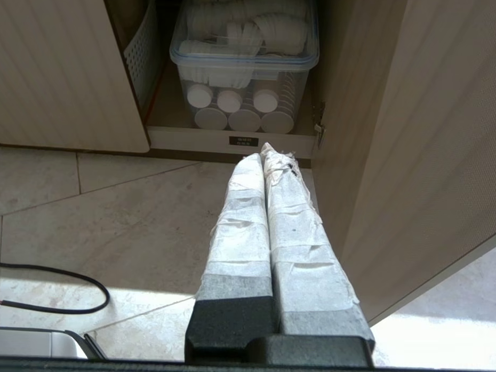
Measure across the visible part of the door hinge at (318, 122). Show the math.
Physical span ≈ 9.9 cm
Opposite edges: (318, 104), (319, 148)
Apparent span = √((319 − 318)² + (148 − 104)²) = 44 px
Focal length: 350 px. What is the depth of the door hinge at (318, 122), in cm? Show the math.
Distance from the camera = focal length × physical span ÷ apparent span = 350 × 9.9 ÷ 44 = 78.8 cm
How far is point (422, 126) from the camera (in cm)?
35.4
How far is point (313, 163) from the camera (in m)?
0.830
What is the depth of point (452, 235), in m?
0.307
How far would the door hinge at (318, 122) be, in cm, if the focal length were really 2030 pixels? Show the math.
Distance from the camera = focal length × physical span ÷ apparent span = 2030 × 9.9 ÷ 44 = 456.8 cm
